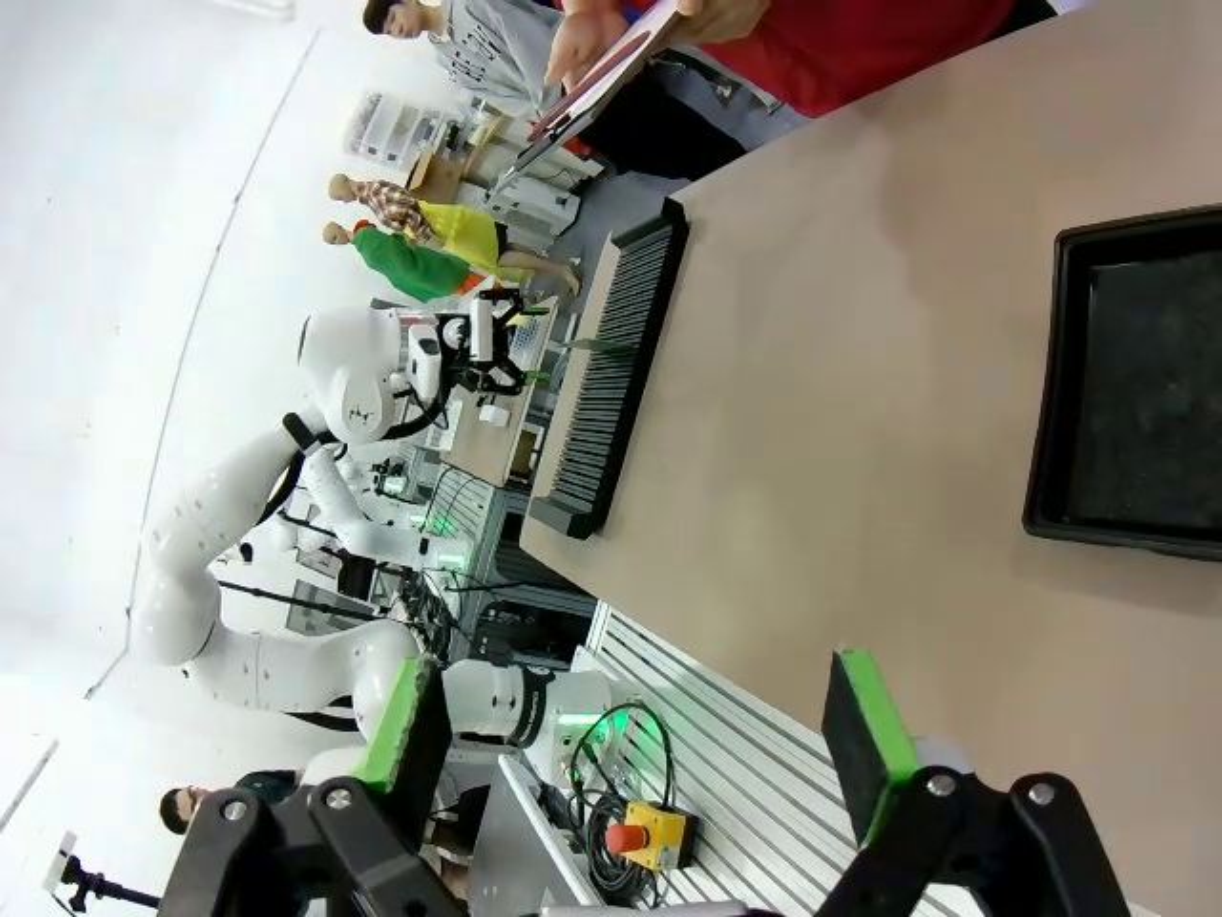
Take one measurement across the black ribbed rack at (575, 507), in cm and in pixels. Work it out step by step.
Physical size ≈ 47.5 cm
Opposite edges: (562, 532), (663, 205)
Size in pixels = sqrt((663 - 562)^2 + (532 - 205)^2) = 342 px
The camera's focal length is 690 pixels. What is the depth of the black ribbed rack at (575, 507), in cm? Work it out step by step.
Distance = focal length * physical size / size in pixels = 690 * 47.5 / 342 = 95.8 cm
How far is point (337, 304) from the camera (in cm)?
491.9
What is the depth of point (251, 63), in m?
4.20
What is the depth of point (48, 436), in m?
3.90
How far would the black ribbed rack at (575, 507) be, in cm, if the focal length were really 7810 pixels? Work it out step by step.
Distance = focal length * physical size / size in pixels = 7810 * 47.5 / 342 = 1084.7 cm
